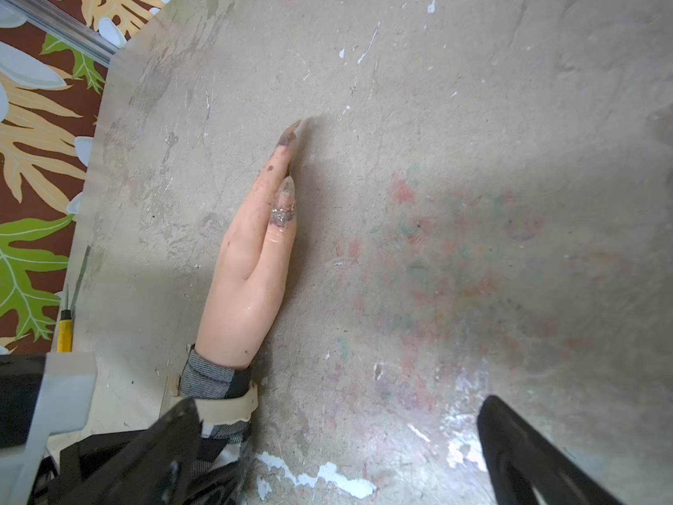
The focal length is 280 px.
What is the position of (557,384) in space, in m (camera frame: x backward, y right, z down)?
(-0.128, 0.100, 0.055)

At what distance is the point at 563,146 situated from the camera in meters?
0.139

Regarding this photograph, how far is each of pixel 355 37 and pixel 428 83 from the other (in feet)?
0.273

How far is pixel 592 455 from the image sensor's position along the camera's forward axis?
118 mm

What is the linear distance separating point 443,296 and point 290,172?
15.6 cm

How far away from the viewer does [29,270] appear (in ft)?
1.811

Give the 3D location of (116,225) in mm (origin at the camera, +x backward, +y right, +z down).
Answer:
(-448, -349, -40)

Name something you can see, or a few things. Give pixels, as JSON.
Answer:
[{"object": "glittery ring", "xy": [282, 215]}]

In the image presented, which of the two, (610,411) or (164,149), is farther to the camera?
(164,149)

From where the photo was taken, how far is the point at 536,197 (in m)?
0.142

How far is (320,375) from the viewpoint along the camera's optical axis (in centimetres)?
19.8

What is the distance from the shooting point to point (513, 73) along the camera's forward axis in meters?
0.157

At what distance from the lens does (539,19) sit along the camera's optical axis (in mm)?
153

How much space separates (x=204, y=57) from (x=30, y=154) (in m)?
0.472

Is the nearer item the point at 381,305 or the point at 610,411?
the point at 610,411

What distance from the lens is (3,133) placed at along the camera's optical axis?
52.4 centimetres

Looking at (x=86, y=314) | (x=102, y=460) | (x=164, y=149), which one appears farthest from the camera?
(x=86, y=314)

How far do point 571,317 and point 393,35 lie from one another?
20.2 centimetres
